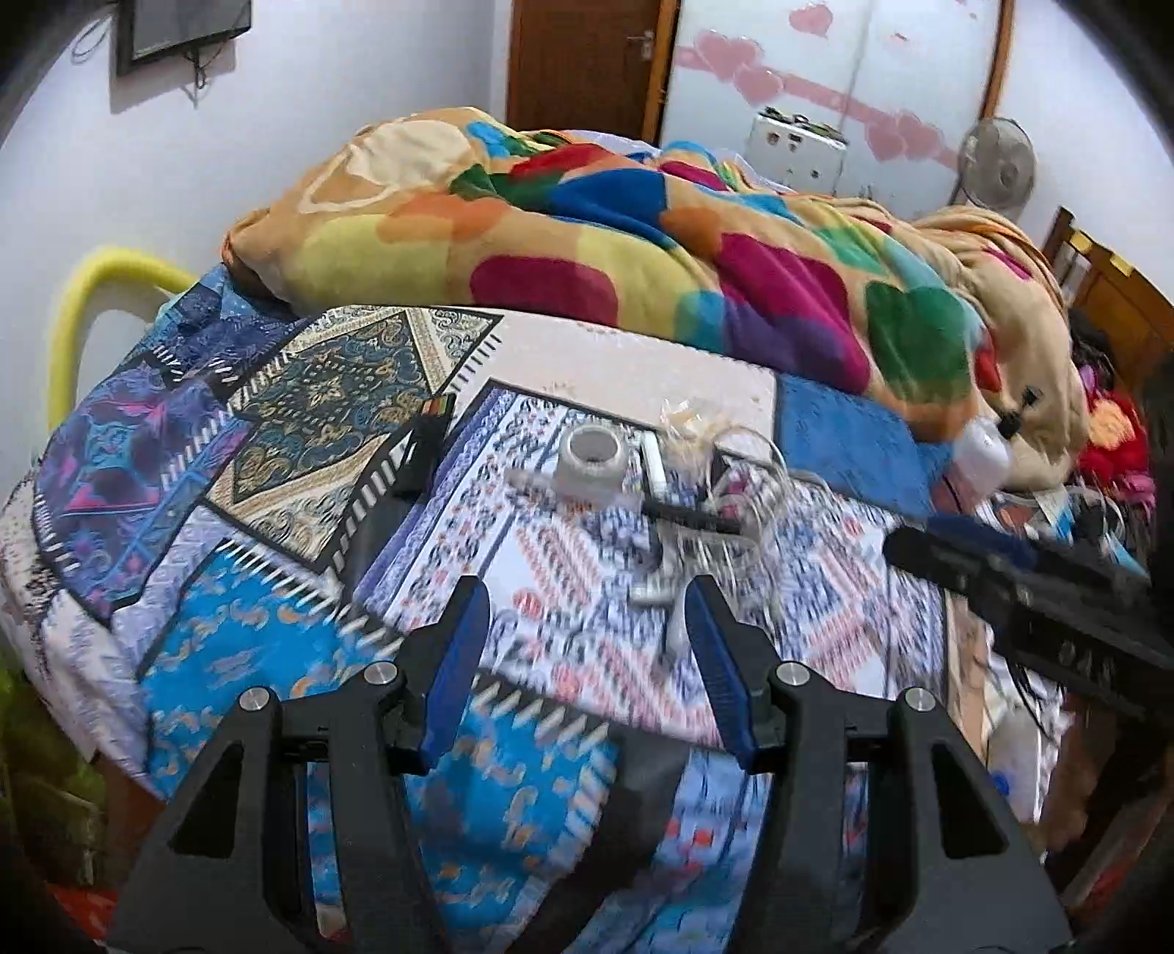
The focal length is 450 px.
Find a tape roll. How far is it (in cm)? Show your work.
Pixel: (593, 452)
Endpoints: (586, 498), (599, 424)
Span in the image = sqrt((599 - 586)^2 + (498 - 424)^2) = 75 px
Physical span ≈ 4.0 cm
Distance from the camera = focal length * physical span / span in the image = 450 * 4.0 / 75 = 24.0 cm
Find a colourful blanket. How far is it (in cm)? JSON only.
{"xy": [939, 316], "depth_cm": 34.3}
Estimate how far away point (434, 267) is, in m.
0.373
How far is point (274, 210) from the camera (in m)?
0.430
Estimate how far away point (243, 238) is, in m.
0.410
